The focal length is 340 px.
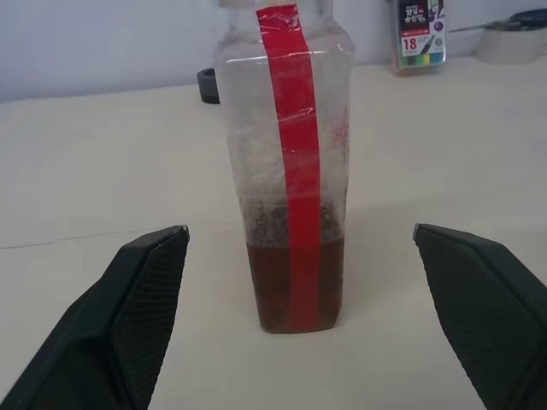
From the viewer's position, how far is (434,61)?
1.567ft

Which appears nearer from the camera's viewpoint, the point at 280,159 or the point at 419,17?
the point at 280,159

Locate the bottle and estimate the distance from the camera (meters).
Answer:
(291, 171), 0.121 meters

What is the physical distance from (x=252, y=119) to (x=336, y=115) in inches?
1.10

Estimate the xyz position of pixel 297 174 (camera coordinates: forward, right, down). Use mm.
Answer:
(122, 8, -11)

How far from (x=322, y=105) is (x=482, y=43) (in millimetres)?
554

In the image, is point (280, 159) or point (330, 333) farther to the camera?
point (330, 333)

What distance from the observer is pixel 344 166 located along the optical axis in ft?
0.405

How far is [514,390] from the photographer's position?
62 millimetres

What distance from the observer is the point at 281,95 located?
108mm

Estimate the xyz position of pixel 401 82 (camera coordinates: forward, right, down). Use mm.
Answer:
(471, 178, -175)

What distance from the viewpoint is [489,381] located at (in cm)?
6.9

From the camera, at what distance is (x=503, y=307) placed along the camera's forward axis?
0.210ft

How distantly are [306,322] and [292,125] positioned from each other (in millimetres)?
96

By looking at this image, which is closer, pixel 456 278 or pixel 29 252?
pixel 456 278

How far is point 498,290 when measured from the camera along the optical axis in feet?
0.215

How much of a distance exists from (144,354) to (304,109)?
8.3 cm

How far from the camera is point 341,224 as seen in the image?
13.8 centimetres
